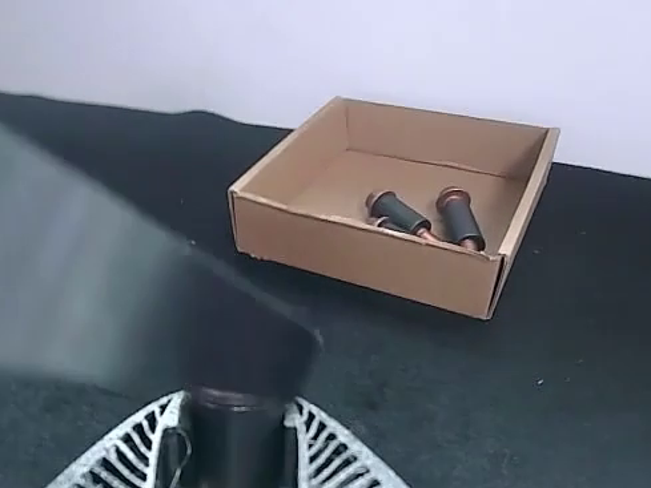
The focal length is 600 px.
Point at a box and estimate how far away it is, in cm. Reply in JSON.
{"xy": [425, 142], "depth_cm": 41.2}
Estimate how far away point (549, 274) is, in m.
0.332
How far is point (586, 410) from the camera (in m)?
0.260
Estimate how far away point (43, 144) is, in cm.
50.3
